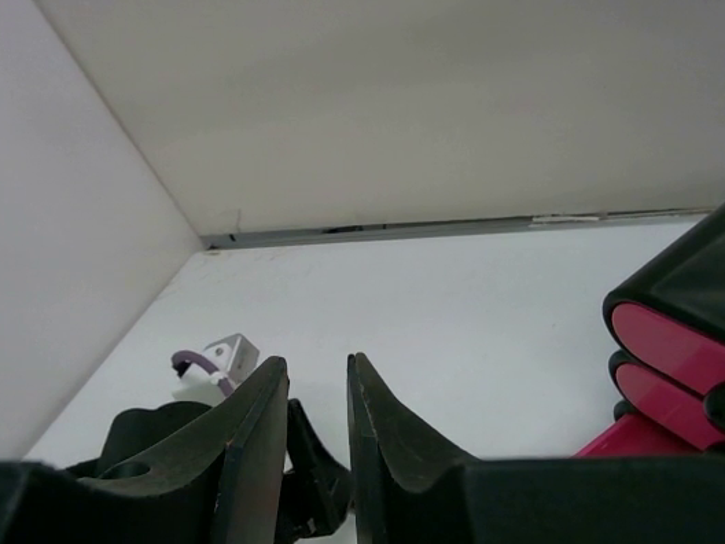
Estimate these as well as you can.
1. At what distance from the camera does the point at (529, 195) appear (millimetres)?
Approximately 722 millimetres.
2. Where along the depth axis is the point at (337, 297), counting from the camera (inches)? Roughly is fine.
Roughly 29 inches.
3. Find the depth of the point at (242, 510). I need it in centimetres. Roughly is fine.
9 centimetres, roughly.
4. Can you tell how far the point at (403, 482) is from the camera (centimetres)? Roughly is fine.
6 centimetres.
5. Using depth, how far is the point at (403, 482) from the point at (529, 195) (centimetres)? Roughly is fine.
The distance is about 70 centimetres.
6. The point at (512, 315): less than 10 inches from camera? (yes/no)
No
